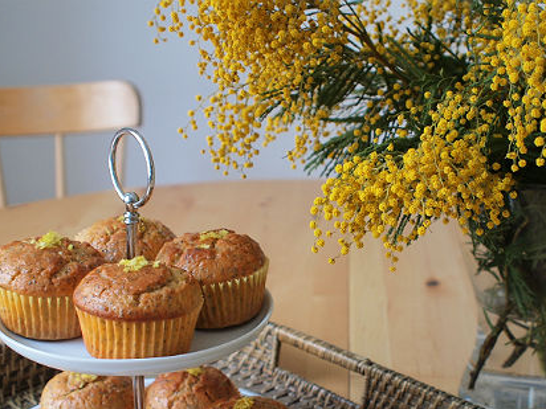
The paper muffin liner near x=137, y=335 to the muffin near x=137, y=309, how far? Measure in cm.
Around 1.7 cm, point to point.
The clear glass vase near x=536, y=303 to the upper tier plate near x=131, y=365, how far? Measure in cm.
Around 32.5 cm, point to point.
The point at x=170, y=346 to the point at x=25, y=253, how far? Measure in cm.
Around 12.6 cm, point to point.
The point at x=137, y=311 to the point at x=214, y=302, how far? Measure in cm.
Around 7.0 cm, point to point.
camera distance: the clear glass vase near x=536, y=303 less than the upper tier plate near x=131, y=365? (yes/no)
No.
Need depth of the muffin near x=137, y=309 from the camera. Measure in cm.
It's roughly 82.4 cm from the lens.
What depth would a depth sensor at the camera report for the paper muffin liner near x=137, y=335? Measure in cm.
It's 82.6 cm away.
